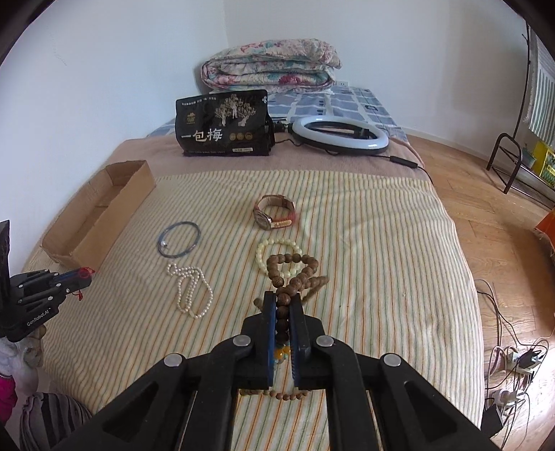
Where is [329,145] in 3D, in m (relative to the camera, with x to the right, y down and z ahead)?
(0.113, -0.175, 0.451)

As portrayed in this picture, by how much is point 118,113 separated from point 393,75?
5.481 feet

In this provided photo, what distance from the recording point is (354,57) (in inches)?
45.12

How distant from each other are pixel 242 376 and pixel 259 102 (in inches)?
18.71

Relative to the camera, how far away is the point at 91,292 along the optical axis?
246 mm

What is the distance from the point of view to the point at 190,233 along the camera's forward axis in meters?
0.317

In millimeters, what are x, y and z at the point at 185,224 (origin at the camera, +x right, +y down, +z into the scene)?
(-148, -3, 333)

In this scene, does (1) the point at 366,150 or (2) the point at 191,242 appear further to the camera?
(1) the point at 366,150

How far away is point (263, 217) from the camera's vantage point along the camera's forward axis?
11.86 inches

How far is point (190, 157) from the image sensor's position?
20.05 inches

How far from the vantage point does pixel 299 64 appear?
2.989ft

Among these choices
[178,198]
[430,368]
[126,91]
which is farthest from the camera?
[126,91]

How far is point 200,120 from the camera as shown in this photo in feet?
1.499

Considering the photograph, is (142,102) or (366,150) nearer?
(366,150)

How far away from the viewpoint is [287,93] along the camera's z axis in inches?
40.48

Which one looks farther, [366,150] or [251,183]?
[366,150]

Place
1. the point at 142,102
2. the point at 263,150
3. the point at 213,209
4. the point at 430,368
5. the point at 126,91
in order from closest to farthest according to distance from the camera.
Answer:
1. the point at 430,368
2. the point at 213,209
3. the point at 263,150
4. the point at 126,91
5. the point at 142,102

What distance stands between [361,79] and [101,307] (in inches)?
70.47

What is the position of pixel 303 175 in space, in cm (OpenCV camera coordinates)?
(4.9, -9.4, 40.4)

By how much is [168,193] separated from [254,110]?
24.8 centimetres

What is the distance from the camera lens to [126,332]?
8.06 inches

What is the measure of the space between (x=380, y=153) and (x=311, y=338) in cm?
50.4

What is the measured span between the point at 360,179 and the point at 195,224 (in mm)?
302
